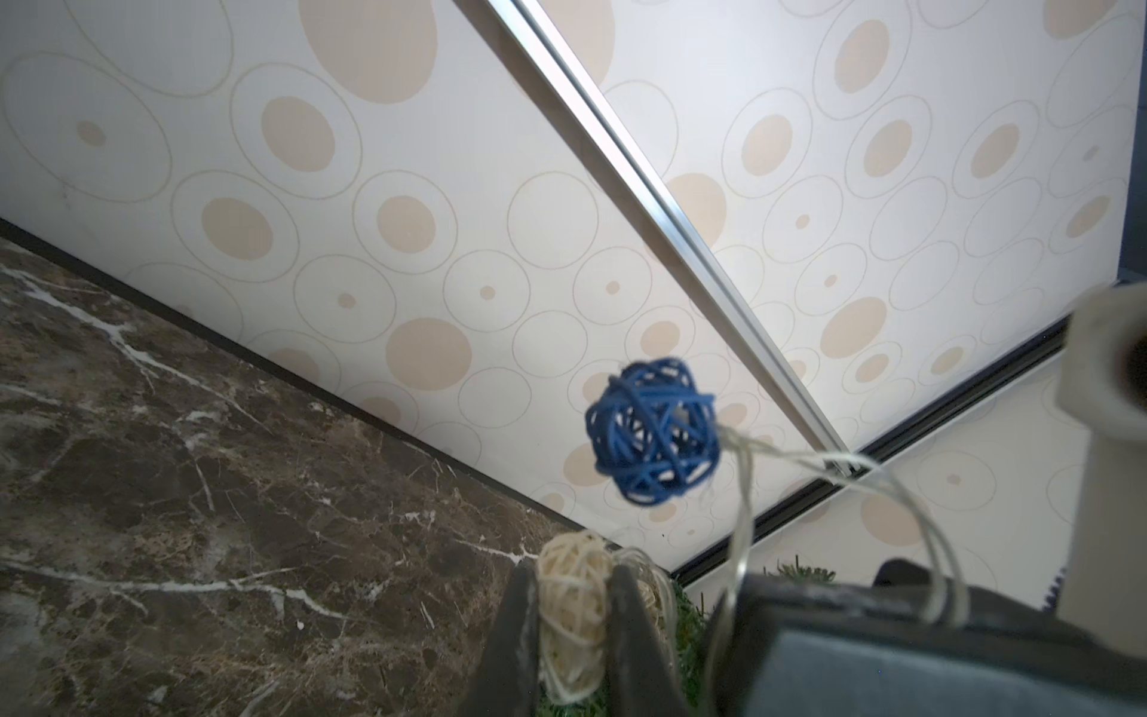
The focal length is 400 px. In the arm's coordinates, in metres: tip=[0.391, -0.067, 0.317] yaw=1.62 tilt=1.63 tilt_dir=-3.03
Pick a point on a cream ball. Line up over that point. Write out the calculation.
Cream ball: at (567, 626)
Going straight down, the gripper lands at: (569, 585)
Error right in the picture ~ -0.002 m
Error up in the picture ~ -0.012 m
Picture right, in the arm's axes = (cos(yaw), sin(yaw)) = (cos(1.62), sin(1.62)) = (-0.049, 0.999)
Picture up, in the arm's axes = (-sin(yaw), cos(yaw)) = (-0.999, -0.049)
Move = error right * picture right + error up * picture up = -0.002 * (-0.049, 0.999) + (-0.012) * (-0.999, -0.049) = (0.012, -0.001) m
Target = tip + move = (0.391, -0.067) + (0.012, -0.001) = (0.403, -0.068) m
Length of the move = sqrt(0.012**2 + (-0.001)**2) = 0.012 m
Lined up before the move (within 0.02 m)? 0.012 < 0.02, so yes
